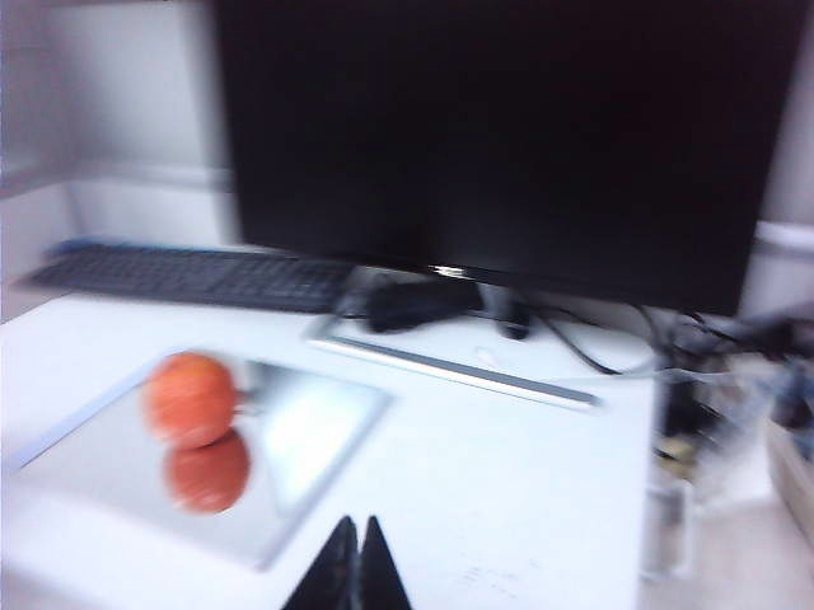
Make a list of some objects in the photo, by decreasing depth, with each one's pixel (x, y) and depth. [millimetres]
1. black keyboard: [288, 282]; 716 mm
2. black cable: [724, 343]; 628 mm
3. black cable: [655, 334]; 618 mm
4. black computer monitor: [620, 149]; 452 mm
5. orange ball: [211, 478]; 451 mm
6. orange ball: [191, 397]; 447 mm

